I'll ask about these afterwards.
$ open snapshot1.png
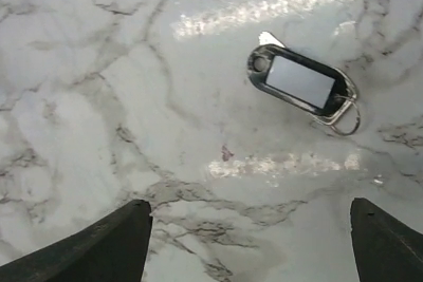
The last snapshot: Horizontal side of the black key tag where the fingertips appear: left
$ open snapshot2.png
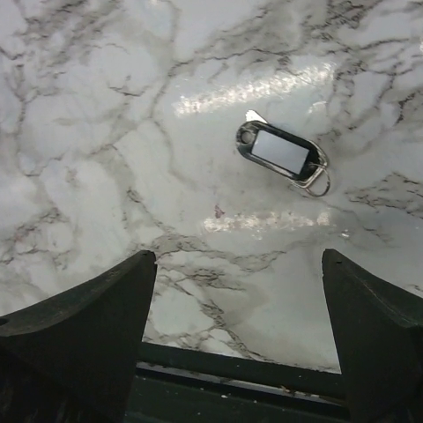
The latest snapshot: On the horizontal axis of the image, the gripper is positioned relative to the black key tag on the left.
